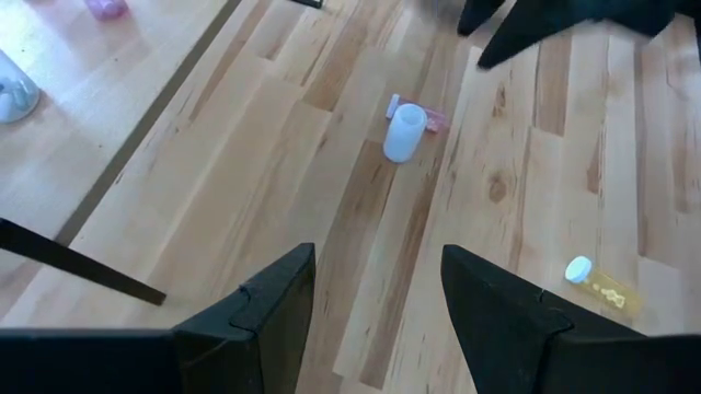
**Question:** Robot, how far forward along the approach axis is the pale yellow bottle at (585, 277) from your fingertips, in inches? Leave out the unit.
**Answer:** 7.8

**Question:** My fingers vs the pale yellow bottle at (585, 277): how far apart, left to right, in inches? Leave out the unit. Positive means right.
**Answer:** 8.5

**Question:** For the gripper to line up with the pale yellow bottle at (585, 277), what vertical move in the gripper's frame is needed, in inches? Leave out the unit. Positive means down.
**Answer:** 5.2

